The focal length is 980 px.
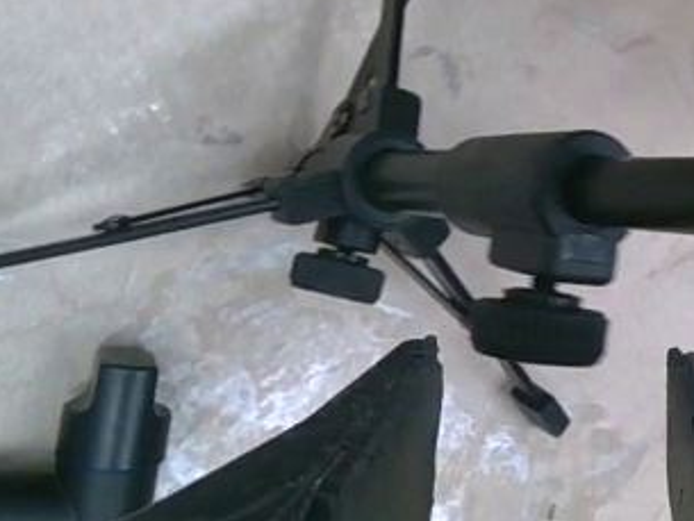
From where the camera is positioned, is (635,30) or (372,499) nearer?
(372,499)

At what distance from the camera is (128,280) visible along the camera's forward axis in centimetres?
28.0

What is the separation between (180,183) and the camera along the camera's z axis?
28.2 centimetres

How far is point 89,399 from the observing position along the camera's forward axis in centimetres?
26.2

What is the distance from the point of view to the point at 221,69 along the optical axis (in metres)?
0.282

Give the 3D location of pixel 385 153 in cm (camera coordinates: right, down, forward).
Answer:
(0.9, -2.3, 21.6)

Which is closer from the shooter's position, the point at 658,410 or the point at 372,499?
the point at 372,499

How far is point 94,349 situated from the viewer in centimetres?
28.0

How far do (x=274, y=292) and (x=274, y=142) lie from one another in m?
0.042

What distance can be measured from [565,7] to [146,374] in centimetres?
17.0

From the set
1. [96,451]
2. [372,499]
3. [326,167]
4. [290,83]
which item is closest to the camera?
[372,499]

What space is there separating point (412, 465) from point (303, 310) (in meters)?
0.167

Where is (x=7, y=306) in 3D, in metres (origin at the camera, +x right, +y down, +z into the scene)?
(-0.081, 0.011, 0.273)

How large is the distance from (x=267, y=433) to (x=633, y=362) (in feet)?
0.416

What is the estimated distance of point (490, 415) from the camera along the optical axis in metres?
0.318

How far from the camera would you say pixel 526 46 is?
310 mm

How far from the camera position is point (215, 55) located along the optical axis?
281 millimetres

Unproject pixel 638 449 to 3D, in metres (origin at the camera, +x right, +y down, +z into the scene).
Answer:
(0.102, 0.068, 0.337)

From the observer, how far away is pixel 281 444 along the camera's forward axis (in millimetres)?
108

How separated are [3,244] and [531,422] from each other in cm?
16.2

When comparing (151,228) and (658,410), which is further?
(658,410)

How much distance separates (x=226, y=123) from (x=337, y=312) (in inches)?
2.46

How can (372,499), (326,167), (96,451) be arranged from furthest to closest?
(96,451) > (326,167) > (372,499)
